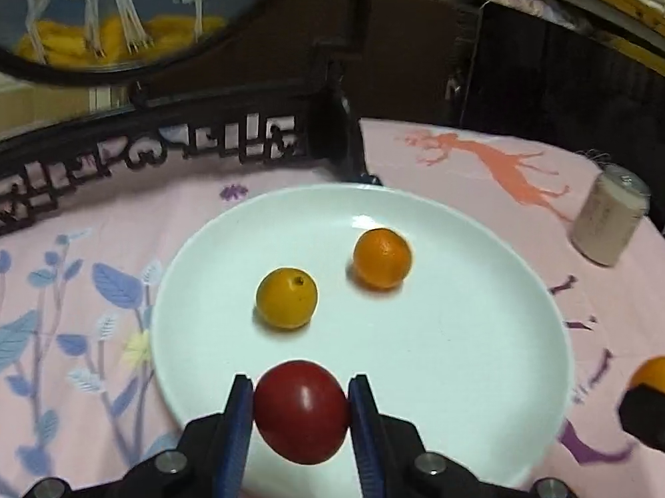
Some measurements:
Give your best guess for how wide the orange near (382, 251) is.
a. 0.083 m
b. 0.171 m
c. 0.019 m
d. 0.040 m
d.

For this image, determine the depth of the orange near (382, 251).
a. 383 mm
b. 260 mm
b.

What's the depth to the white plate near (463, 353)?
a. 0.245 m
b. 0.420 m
a.

